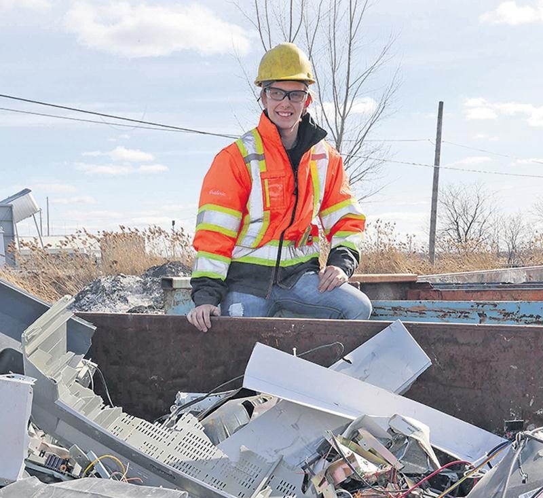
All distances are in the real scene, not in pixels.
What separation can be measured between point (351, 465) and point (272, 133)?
1730 mm

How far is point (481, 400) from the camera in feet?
8.67

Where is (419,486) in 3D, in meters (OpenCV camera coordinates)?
(0.51, 0.82, 2.14)

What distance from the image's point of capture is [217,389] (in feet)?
9.83

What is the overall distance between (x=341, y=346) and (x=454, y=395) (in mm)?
528

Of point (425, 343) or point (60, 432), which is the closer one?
point (60, 432)

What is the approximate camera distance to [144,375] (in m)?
3.11

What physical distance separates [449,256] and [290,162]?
1076 cm

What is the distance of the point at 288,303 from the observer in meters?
3.23

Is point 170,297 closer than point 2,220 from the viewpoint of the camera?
Yes

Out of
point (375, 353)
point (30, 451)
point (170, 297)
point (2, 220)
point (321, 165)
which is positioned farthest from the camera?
point (2, 220)

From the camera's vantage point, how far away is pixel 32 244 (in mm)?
9930

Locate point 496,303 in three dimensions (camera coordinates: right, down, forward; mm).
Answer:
(1311, 316, 3633)

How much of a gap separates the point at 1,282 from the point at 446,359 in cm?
198

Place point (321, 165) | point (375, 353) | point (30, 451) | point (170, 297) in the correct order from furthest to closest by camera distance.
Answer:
point (170, 297) > point (321, 165) > point (375, 353) > point (30, 451)

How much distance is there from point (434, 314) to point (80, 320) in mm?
2020

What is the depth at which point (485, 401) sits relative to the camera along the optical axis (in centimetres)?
264

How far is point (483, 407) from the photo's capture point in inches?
104

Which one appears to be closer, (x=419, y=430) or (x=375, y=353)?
(x=419, y=430)

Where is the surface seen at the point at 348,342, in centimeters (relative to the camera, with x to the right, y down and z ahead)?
(35, 42, 283)

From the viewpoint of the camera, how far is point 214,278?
3.09 meters

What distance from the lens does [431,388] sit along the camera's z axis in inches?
107

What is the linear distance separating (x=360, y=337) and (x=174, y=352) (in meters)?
0.92
